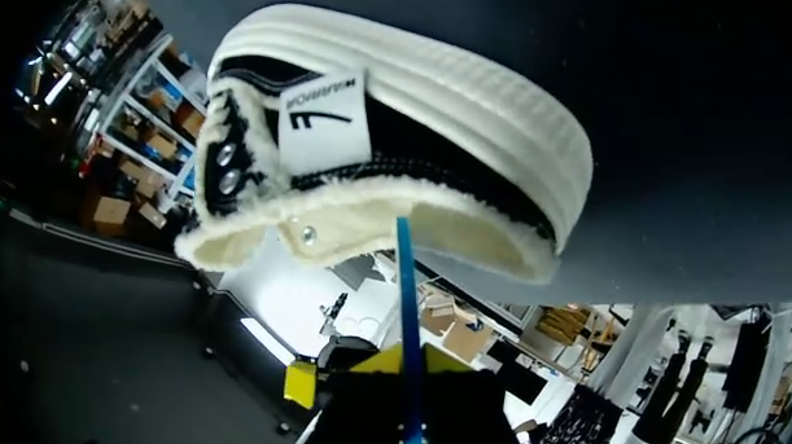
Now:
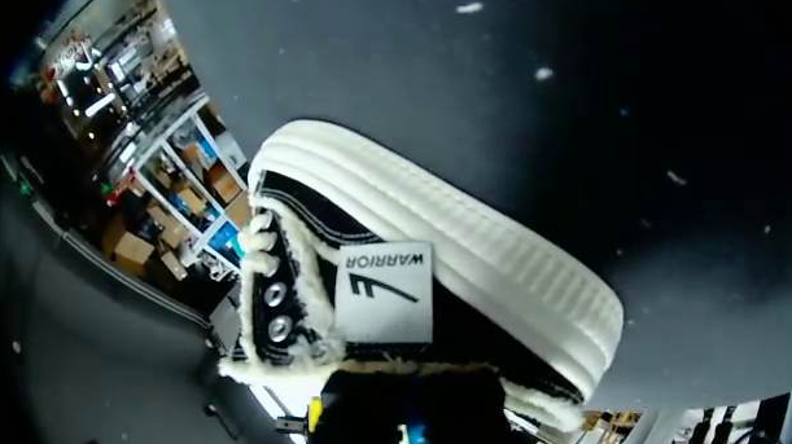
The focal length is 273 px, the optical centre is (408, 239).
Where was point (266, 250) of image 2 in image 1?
[220, 123]
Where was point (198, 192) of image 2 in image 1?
[168, 135]
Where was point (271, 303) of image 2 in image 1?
[222, 162]
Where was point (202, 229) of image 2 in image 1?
[176, 172]
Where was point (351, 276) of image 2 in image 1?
[291, 115]
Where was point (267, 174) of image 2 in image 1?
[223, 61]
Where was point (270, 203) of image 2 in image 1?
[225, 83]
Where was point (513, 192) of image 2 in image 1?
[446, 17]
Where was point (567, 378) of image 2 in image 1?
[525, 194]
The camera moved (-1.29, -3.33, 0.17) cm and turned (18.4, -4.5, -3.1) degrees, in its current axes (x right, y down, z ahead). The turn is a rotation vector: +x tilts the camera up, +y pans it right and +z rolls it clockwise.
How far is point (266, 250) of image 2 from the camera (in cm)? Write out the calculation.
Same point in image 1: (220, 123)
Lens distortion: too large to triangulate
Estimated depth ≈ 12.8 cm
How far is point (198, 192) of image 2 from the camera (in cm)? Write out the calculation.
Same point in image 1: (168, 135)
Lens distortion: too large to triangulate
Estimated depth ≈ 210.3 cm
